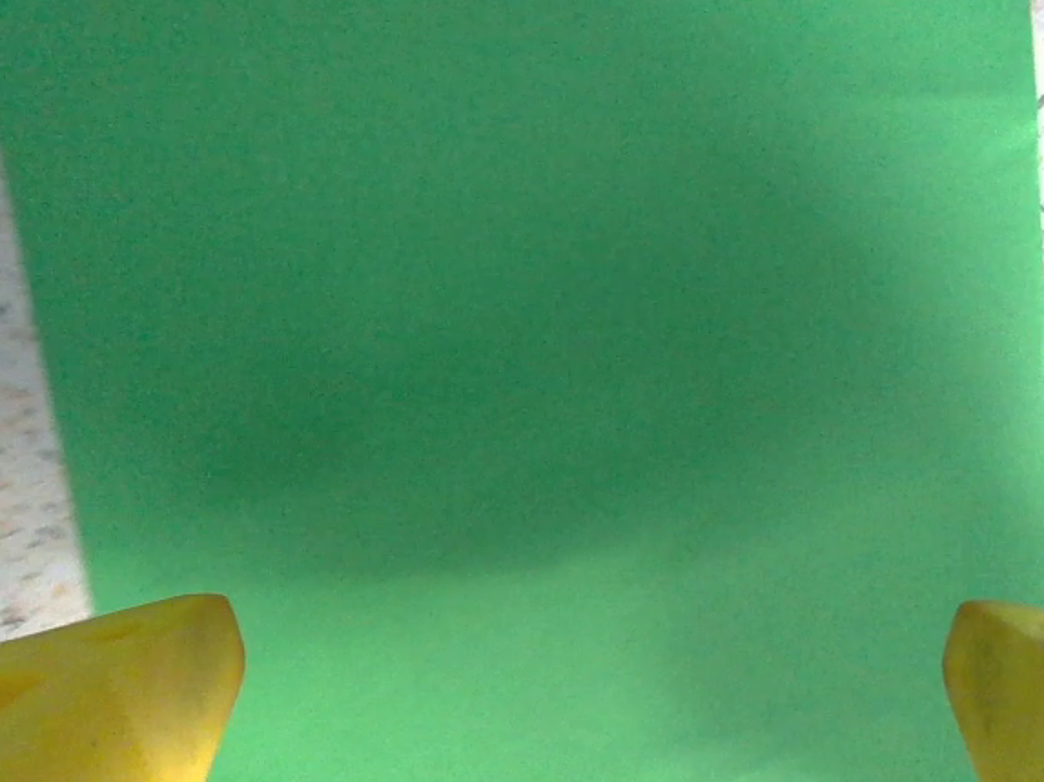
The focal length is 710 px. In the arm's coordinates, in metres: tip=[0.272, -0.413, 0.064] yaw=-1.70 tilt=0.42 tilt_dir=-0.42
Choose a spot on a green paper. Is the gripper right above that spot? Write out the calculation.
Green paper: pixel (540, 318)
Spot straight below the gripper: (560, 532)
Offset right in the image: about -0.003 m
Offset up in the image: about 0.042 m
Image right, in the arm's axes = (cos(yaw), sin(yaw)) = (cos(-1.70), sin(-1.70)) = (-0.129, -0.992)
Image up, in the arm's axes = (-sin(yaw), cos(yaw)) = (0.992, -0.129)
Move = offset right * image right + offset up * image up = -0.003 * (-0.129, -0.992) + 0.042 * (0.992, -0.129) = (0.042, -0.002) m
New position = tip + move = (0.272, -0.413) + (0.042, -0.002) = (0.314, -0.415) m
Distance to move = sqrt(0.042^2 + (-0.002)^2) = 0.042 m
Lined up (within 0.02 m)? 0.042 >= 0.02, so no
